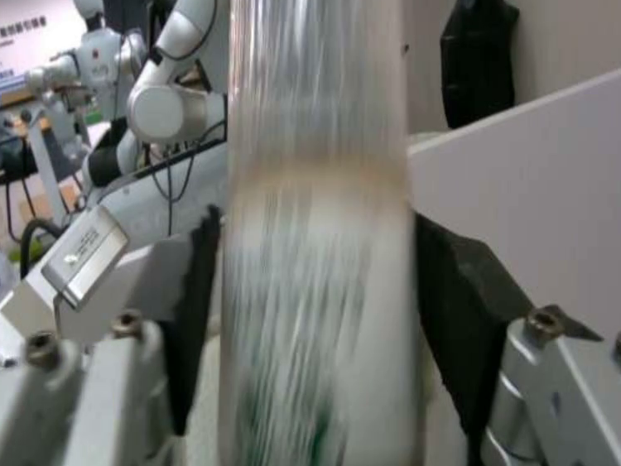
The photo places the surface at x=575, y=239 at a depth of 62.7 cm.
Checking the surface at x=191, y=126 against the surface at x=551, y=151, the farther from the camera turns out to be the surface at x=191, y=126.
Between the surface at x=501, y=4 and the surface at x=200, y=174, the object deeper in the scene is the surface at x=501, y=4.
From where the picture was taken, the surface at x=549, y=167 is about 59.0 cm away.
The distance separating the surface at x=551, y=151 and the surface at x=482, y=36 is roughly 70.8 cm.
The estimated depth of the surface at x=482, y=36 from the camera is 119.0 cm.
